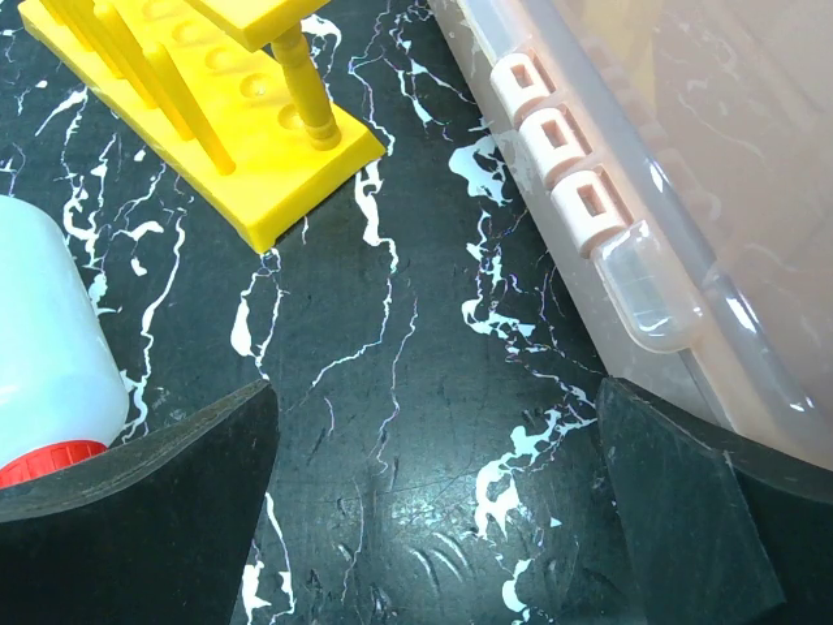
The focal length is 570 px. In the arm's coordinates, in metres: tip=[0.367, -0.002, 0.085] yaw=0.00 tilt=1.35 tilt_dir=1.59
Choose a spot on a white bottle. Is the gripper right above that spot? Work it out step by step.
White bottle: at (9, 365)
Where the gripper would land: (438, 451)
Error right in the image ≈ -0.138 m
Error up in the image ≈ 0.020 m
Image right, in the arm's axes = (cos(yaw), sin(yaw)) = (cos(0.00), sin(0.00)) = (1.000, 0.000)
Image up, in the arm's axes = (-sin(yaw), cos(yaw)) = (0.000, 1.000)
Move = error right × image right + error up × image up = -0.138 × (1.000, 0.000) + 0.020 × (0.000, 1.000) = (-0.138, 0.020) m
Goal = tip + move = (0.367, -0.002) + (-0.138, 0.020) = (0.229, 0.018) m
Length of the move = √((-0.138)² + 0.020²) = 0.139 m
Lined up (within 0.02 m)? 0.139 ≥ 0.02, so no
